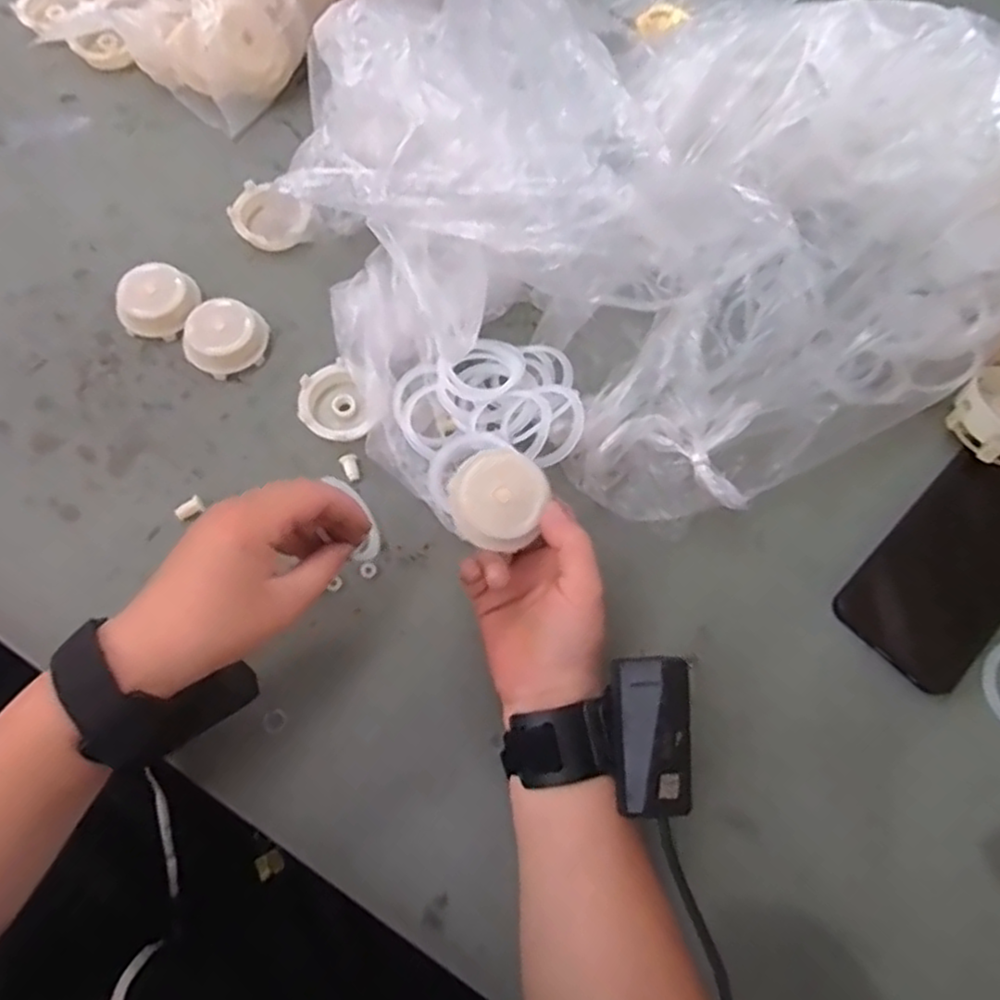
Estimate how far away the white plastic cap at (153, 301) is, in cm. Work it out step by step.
Opposite edges: (115, 300), (202, 300)
Actual size ≈ 5.8 cm
Apparent size = 202 - 115 = 87 px
Focal length ≈ 700 px
Distance = focal length · actual size / apparent size = 700 · 5.8 / 87 = 46.7 cm
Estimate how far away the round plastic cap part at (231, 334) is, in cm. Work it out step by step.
Opposite edges: (182, 338), (270, 338)
Actual size ≈ 5.8 cm
Apparent size = 270 - 182 = 88 px
Distance = focal length · actual size / apparent size = 700 · 5.8 / 88 = 46.1 cm
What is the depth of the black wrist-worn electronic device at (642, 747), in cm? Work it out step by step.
Opposite edges: (645, 657), (649, 819)
Actual size ≈ 7.4 cm
Apparent size = √((649 - 645)² + (819 - 657)²) = 162 px
Distance = focal length · actual size / apparent size = 700 · 7.4 / 162 = 32.0 cm
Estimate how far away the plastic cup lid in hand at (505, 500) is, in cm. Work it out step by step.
Opposite edges: (501, 447), (501, 553)
Actual size ≈ 5.6 cm
Apparent size = 553 - 447 = 106 px
Distance = focal length · actual size / apparent size = 700 · 5.6 / 106 = 37.0 cm
